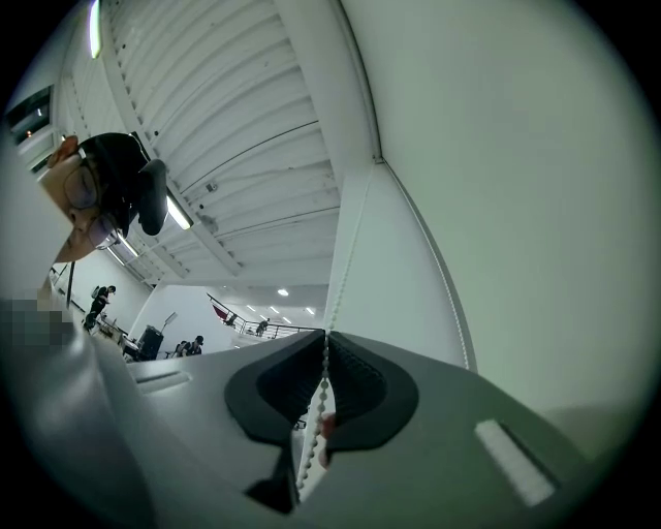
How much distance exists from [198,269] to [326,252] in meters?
2.498

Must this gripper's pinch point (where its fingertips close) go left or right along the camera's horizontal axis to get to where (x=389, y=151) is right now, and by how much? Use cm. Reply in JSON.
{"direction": "right", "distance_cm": 24.2}

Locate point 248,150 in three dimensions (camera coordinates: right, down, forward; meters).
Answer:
(-0.652, -0.867, 1.000)

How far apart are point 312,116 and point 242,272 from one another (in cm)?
205.9

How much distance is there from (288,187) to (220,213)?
91.1cm

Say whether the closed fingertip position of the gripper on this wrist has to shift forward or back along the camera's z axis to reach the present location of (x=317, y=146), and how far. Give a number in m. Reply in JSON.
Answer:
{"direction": "forward", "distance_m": 0.850}

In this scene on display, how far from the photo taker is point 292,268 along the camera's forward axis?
6.148 feet

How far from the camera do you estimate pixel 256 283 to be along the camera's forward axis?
2.003 meters

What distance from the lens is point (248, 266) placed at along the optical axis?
210.1 centimetres

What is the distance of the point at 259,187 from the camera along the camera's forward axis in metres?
1.237

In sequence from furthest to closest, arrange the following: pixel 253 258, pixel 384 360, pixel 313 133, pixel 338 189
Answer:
pixel 253 258 > pixel 338 189 > pixel 313 133 > pixel 384 360

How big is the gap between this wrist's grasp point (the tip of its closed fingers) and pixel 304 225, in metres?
1.463

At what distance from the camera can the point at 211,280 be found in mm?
2174

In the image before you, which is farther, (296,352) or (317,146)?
(317,146)

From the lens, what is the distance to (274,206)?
4.480ft

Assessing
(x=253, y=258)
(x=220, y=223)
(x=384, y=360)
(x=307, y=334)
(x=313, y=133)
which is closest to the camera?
(x=384, y=360)

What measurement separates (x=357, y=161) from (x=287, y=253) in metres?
1.303

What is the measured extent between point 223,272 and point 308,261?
142.8 centimetres

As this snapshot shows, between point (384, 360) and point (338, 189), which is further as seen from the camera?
point (338, 189)

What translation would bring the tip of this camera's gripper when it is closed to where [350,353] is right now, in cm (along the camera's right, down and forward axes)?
(1.8, -0.1, -2.9)

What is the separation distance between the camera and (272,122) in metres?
0.846

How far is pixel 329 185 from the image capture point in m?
1.172

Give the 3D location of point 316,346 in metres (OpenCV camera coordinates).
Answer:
(-0.009, 0.055, 0.091)

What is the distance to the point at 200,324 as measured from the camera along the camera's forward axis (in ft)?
11.590

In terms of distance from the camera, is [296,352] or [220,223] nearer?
[296,352]

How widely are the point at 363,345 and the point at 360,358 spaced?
12 millimetres

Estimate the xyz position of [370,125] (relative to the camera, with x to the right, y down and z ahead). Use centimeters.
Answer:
(19.4, -65.9, 61.3)
